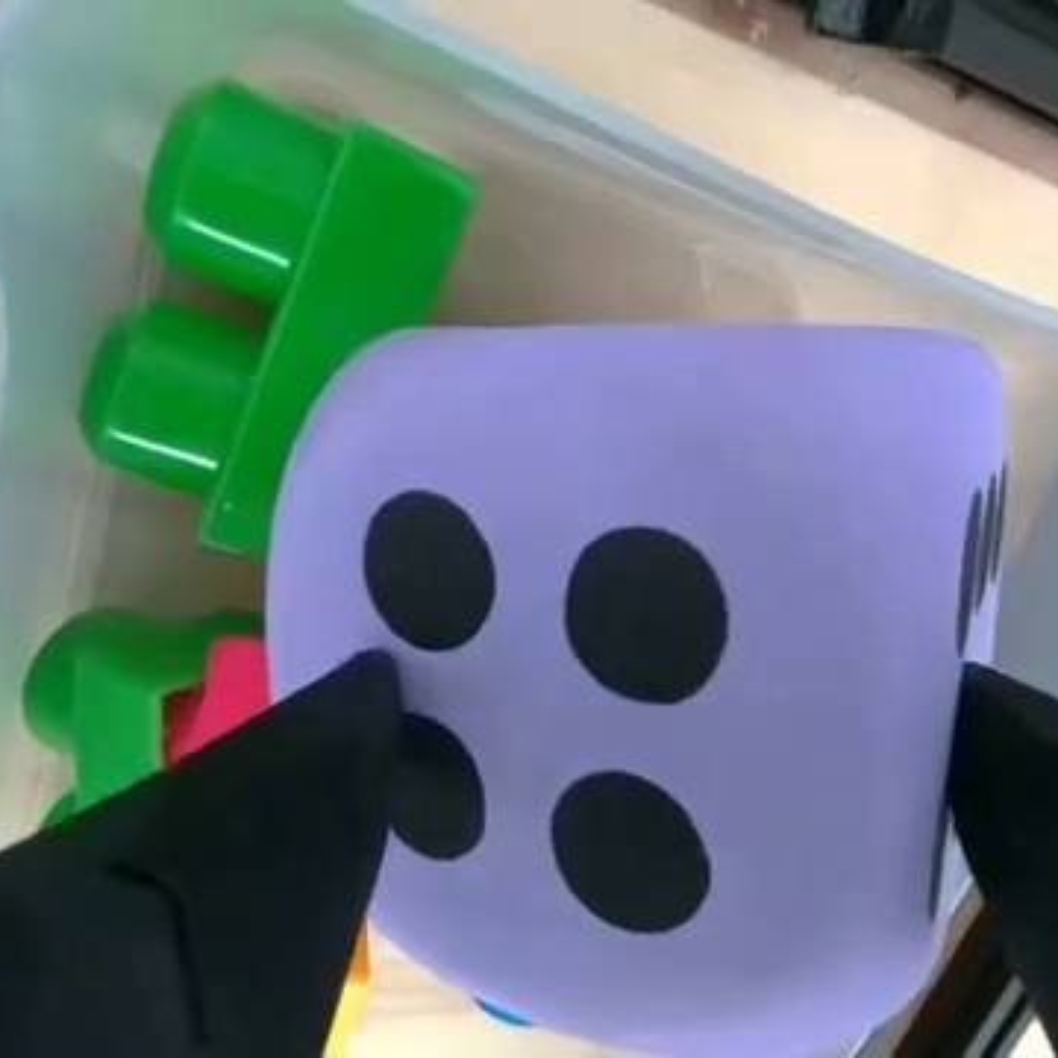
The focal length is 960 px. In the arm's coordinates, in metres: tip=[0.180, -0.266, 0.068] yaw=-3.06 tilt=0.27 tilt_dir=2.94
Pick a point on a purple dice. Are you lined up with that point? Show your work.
Purple dice: at (648, 527)
Spot straight below the gripper: (673, 695)
Gap right in the picture: about -0.006 m
Gap up in the picture: about 0.026 m
Picture right, in the arm's axes = (cos(yaw), sin(yaw)) = (cos(-3.06), sin(-3.06)) = (-0.997, -0.082)
Picture up, in the arm's axes = (-sin(yaw), cos(yaw)) = (0.082, -0.997)
Move = gap right * picture right + gap up * picture up = -0.006 * (-0.997, -0.082) + 0.026 * (0.082, -0.997) = (0.008, -0.025) m
Goal = tip + move = (0.180, -0.266) + (0.008, -0.025) = (0.188, -0.291) m
Length of the move = sqrt(0.008^2 + (-0.025)^2) = 0.026 m
Lined up (within 0.02 m)? 0.026 >= 0.02, so no
